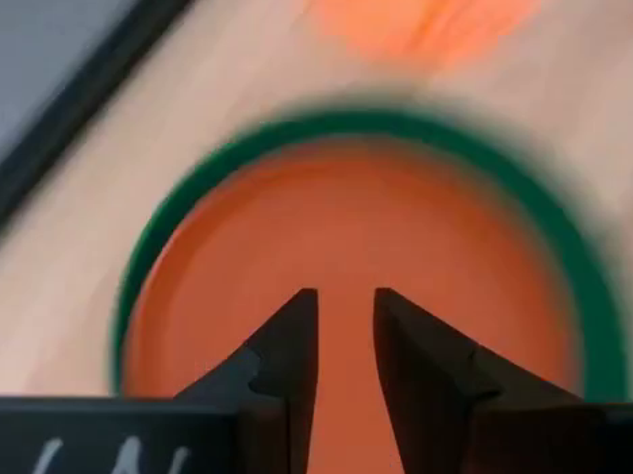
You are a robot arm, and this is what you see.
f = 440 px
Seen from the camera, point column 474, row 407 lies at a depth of 2.2 inches.
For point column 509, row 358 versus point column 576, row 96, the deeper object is point column 576, row 96.
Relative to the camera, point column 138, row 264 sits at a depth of 8.1 inches.
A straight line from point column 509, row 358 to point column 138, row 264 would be 7.2 inches long.
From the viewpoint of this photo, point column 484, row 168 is 8.8 inches away.
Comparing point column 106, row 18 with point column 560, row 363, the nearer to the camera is point column 560, row 363.
